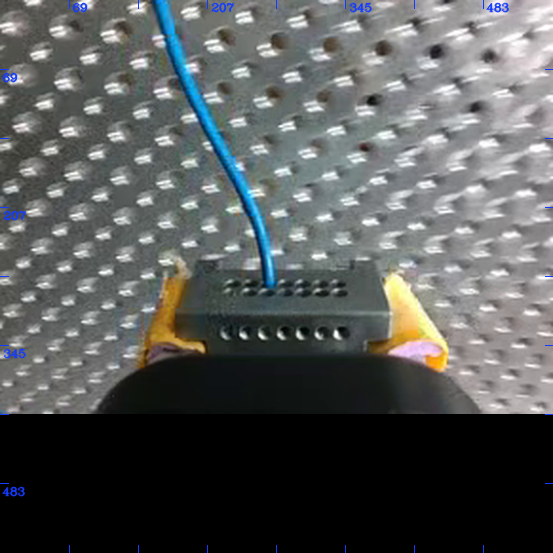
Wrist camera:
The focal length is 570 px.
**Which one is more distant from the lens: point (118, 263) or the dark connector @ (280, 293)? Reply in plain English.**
Of point (118, 263) and the dark connector @ (280, 293), the camera is farther from point (118, 263).

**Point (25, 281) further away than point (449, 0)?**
Yep.

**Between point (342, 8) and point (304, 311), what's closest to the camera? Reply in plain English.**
Between point (342, 8) and point (304, 311), the one closer to the camera is point (304, 311).

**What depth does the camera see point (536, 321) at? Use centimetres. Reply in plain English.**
The distance between the lens and point (536, 321) is 26.8 cm.

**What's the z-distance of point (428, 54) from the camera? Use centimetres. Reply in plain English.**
From where the picture was taken, point (428, 54) is about 21.5 cm away.

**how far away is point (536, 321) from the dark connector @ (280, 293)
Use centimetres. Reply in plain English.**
The straight-line distance between the dark connector @ (280, 293) and point (536, 321) is 19.6 cm.

